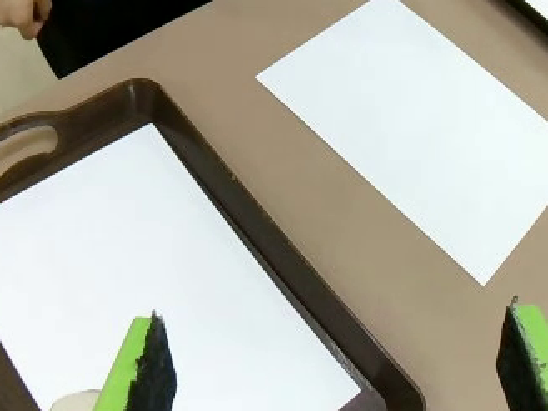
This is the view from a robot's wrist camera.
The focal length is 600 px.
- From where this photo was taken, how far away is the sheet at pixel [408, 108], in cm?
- Maybe 60.3 cm.
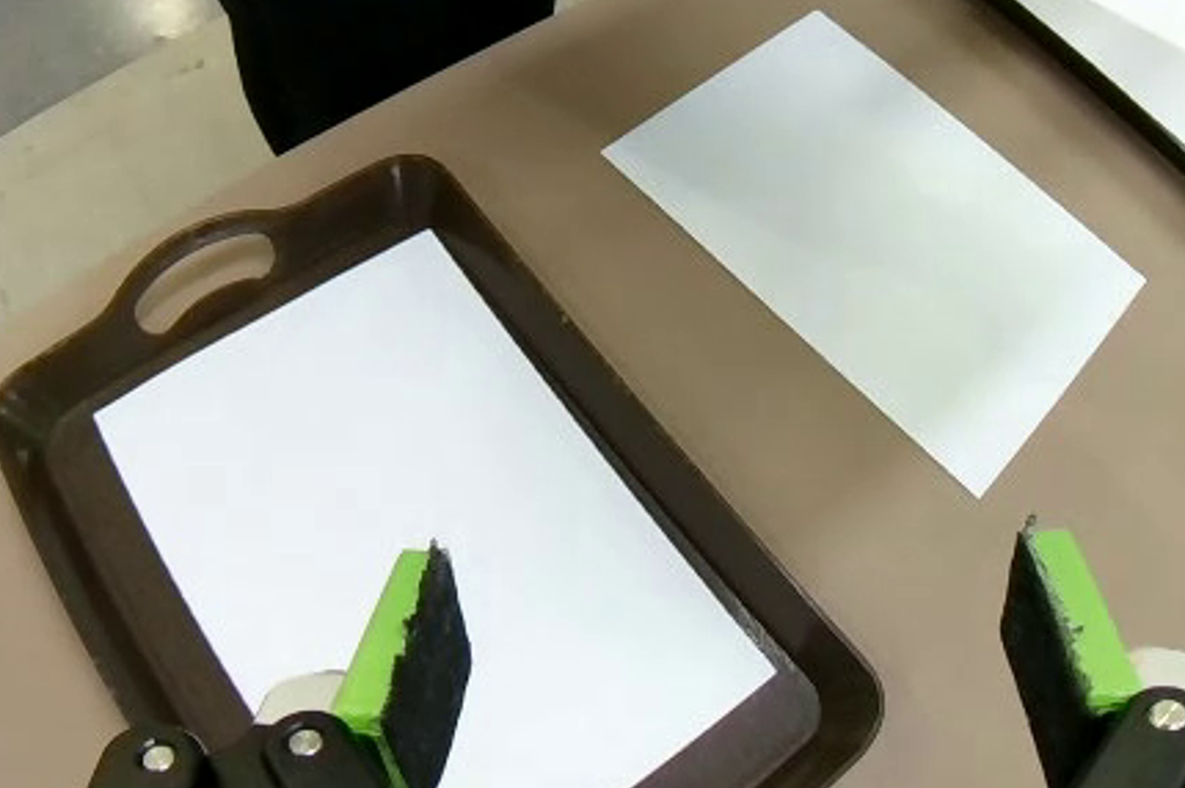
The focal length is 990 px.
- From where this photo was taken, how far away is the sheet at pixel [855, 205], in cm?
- Maybe 60.3 cm.
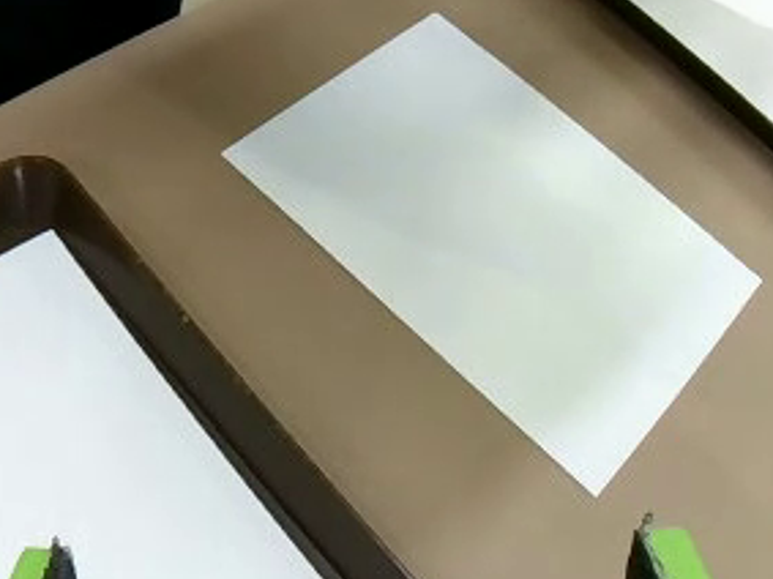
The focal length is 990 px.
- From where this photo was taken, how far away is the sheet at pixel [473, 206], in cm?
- Maybe 60.3 cm.
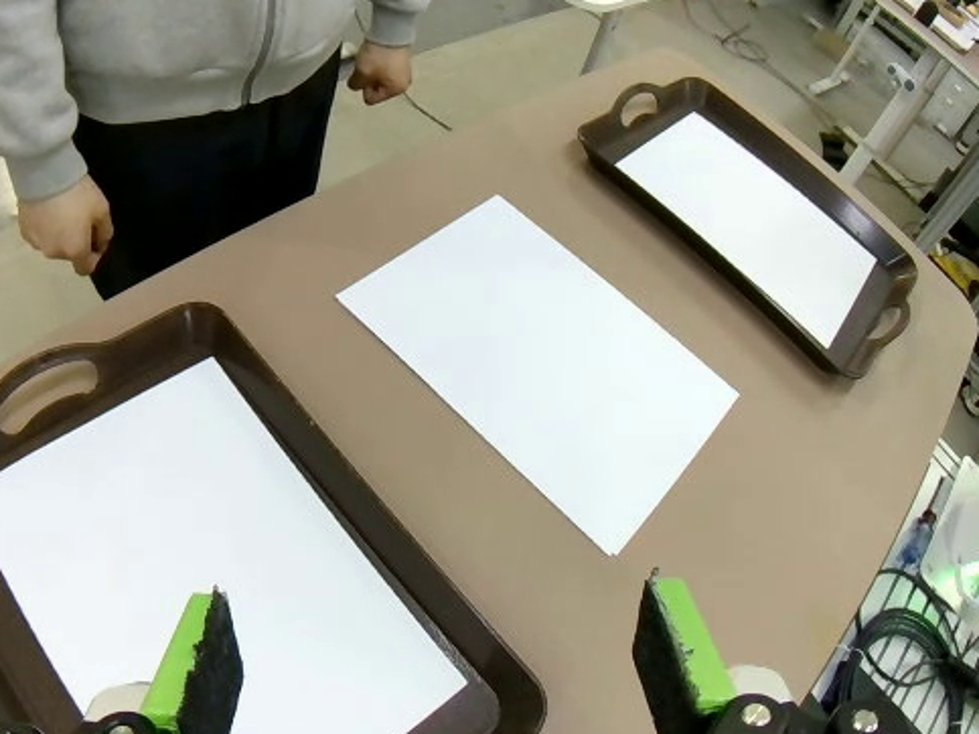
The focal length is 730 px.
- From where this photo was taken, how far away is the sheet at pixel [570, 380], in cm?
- Maybe 58.9 cm.
